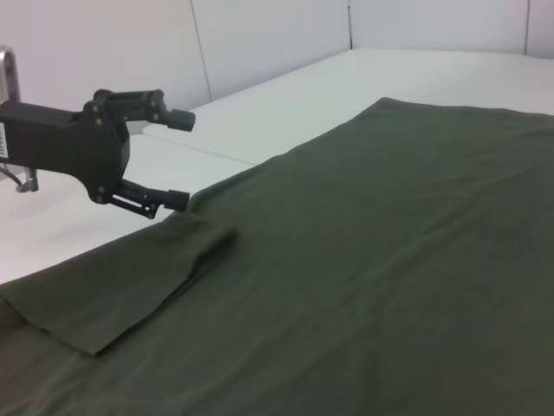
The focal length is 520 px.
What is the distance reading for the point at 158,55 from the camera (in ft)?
3.079

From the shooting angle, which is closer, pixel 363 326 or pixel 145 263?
pixel 363 326

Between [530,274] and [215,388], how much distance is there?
245mm

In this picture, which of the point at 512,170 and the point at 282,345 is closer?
the point at 282,345

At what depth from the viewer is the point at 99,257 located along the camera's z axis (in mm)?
501

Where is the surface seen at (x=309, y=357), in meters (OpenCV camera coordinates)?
(0.018, 0.099, 0.352)

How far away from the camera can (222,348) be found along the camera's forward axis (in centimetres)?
37.1

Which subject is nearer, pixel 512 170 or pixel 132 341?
pixel 132 341

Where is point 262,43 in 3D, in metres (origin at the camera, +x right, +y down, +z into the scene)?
(-0.040, -0.339, 1.080)

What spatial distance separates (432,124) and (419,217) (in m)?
0.269

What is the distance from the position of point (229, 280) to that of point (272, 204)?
144mm

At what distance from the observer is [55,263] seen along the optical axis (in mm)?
527

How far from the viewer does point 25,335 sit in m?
0.418

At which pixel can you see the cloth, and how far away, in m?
[389, 243], 0.466 m

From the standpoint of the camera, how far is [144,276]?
0.470 meters

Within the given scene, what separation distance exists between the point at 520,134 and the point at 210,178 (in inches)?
15.19

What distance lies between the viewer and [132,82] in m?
0.920

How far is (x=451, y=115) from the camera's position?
746mm
